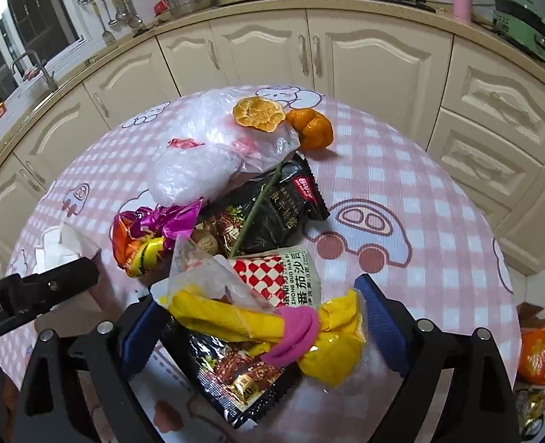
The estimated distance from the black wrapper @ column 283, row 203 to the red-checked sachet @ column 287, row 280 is 0.046 m.
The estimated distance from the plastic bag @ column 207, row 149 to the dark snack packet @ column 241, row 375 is 0.126 m.
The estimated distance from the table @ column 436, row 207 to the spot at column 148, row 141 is 0.282 m.
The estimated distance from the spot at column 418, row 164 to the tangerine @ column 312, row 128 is 0.087 m.
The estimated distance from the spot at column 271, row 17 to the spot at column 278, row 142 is 0.680 m.
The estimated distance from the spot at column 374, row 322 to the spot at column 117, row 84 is 1.210 m.
